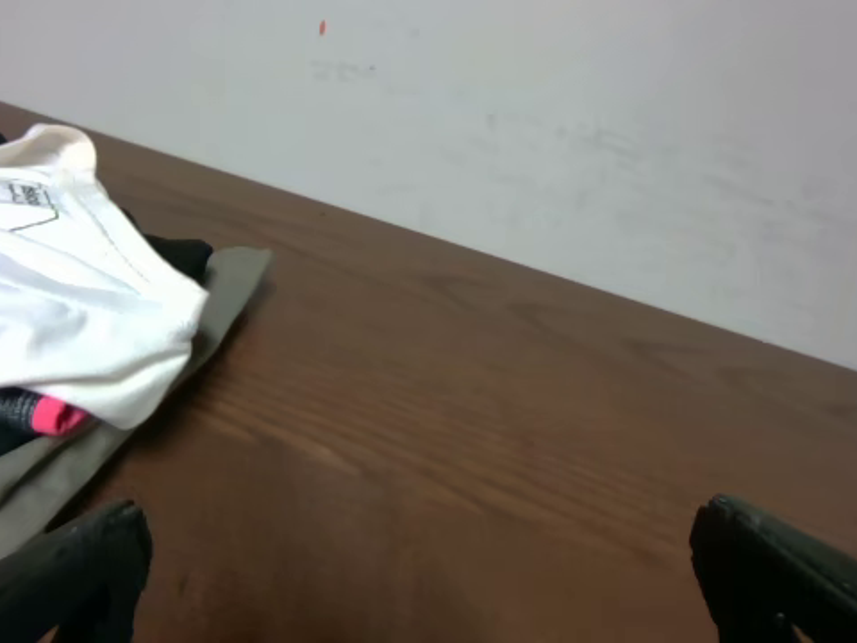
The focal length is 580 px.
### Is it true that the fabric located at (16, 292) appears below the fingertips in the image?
no

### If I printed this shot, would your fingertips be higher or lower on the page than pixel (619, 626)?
higher

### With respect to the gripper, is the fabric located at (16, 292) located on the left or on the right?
left

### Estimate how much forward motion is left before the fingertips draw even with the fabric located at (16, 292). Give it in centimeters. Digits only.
14

